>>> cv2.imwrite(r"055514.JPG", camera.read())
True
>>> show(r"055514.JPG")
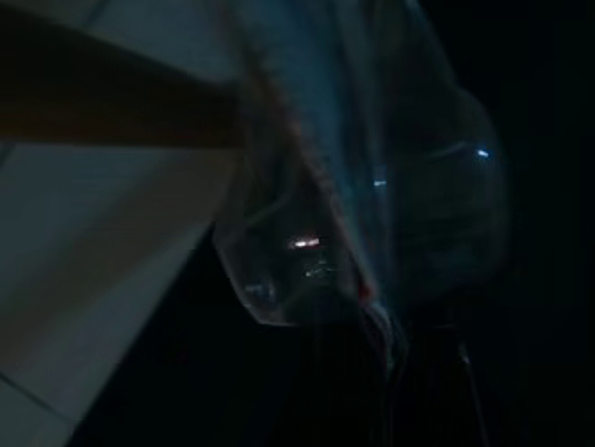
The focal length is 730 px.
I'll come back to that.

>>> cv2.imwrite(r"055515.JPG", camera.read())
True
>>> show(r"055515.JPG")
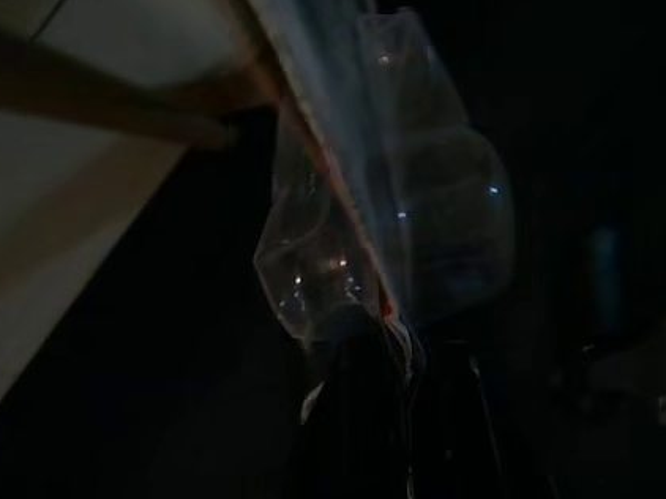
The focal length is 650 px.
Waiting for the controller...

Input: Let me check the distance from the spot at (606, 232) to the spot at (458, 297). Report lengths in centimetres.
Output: about 57.6 cm
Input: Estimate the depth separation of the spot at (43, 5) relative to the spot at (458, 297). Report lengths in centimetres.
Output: about 53.2 cm
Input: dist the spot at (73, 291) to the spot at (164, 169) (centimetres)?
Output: about 15.5 cm
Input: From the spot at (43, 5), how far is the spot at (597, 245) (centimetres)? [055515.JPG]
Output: about 60.8 cm
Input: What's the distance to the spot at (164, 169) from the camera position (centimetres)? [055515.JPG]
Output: about 64.0 cm
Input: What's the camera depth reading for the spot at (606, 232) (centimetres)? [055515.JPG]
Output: about 63.0 cm
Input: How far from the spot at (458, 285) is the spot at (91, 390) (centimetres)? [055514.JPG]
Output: about 59.7 cm
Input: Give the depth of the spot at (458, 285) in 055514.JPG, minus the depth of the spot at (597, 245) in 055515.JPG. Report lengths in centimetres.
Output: -53.3 cm
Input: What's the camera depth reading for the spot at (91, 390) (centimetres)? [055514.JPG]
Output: about 64.1 cm
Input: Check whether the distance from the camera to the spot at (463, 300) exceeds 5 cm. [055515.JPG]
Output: yes
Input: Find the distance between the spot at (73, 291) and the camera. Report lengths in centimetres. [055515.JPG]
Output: about 64.6 cm
